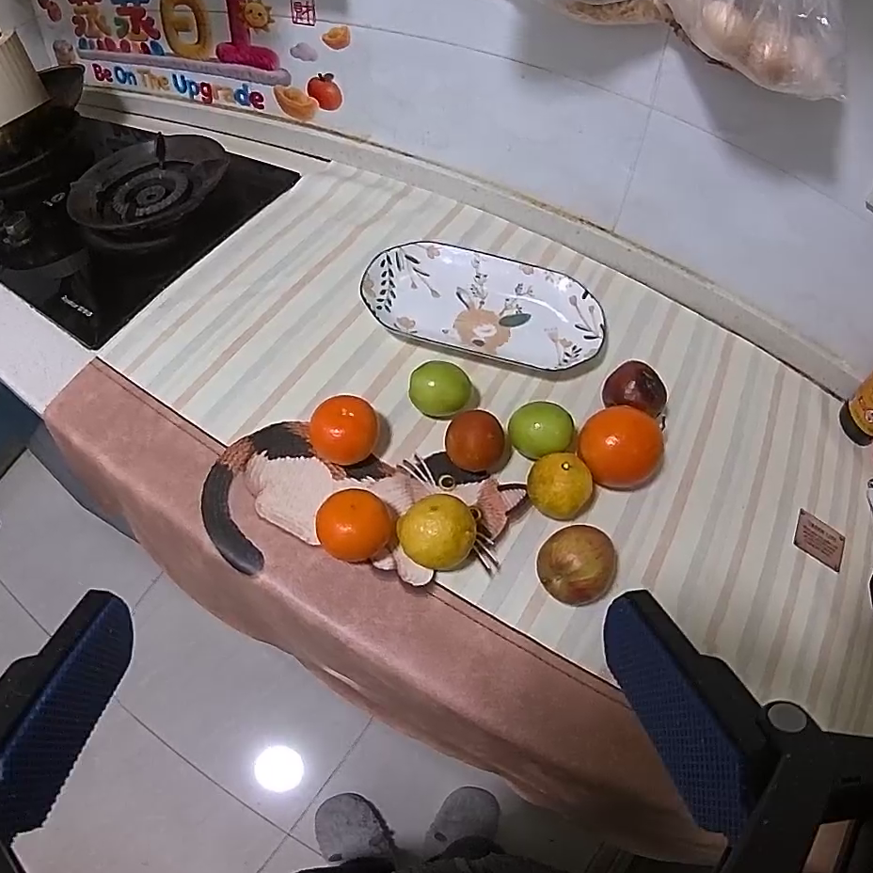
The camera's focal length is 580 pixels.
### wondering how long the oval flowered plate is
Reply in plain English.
Maybe 283mm.

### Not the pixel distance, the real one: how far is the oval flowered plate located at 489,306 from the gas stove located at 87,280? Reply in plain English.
roughly 523mm

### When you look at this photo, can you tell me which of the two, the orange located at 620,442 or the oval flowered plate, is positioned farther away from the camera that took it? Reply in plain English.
the oval flowered plate

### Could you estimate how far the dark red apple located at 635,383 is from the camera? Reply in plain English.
520mm.

